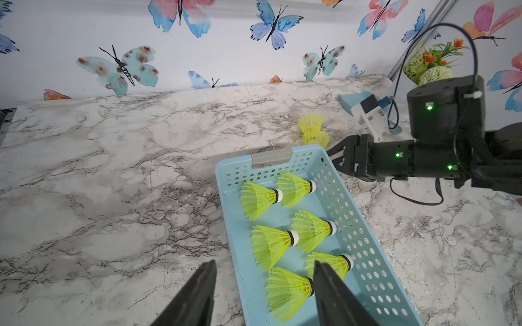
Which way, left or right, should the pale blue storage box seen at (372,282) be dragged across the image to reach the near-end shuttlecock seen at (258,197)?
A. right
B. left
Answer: B. left
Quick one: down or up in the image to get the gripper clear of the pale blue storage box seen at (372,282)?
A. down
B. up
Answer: B. up
